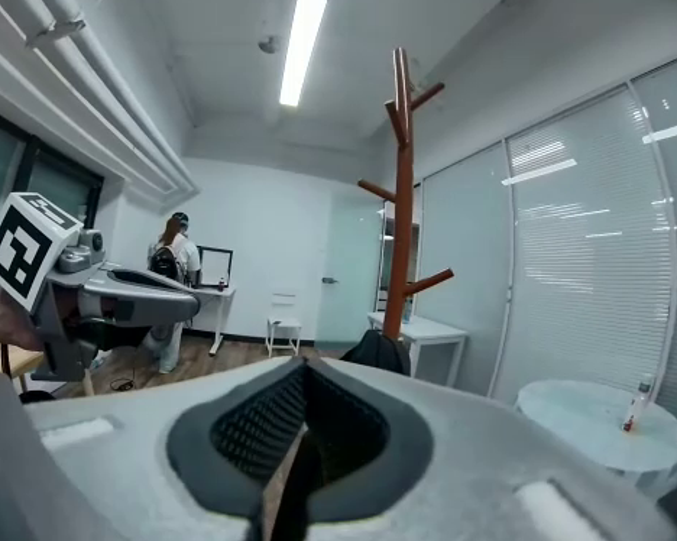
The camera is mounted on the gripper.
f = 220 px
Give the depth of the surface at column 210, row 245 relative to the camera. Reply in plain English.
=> The distance from the camera to the surface at column 210, row 245 is 8.7 feet.
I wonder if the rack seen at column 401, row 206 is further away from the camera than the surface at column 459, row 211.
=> no
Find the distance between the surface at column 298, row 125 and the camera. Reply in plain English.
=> From where the picture was taken, the surface at column 298, row 125 is about 9.8 feet away.
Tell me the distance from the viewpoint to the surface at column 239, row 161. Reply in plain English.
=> The distance from the camera to the surface at column 239, row 161 is 9.0 feet.
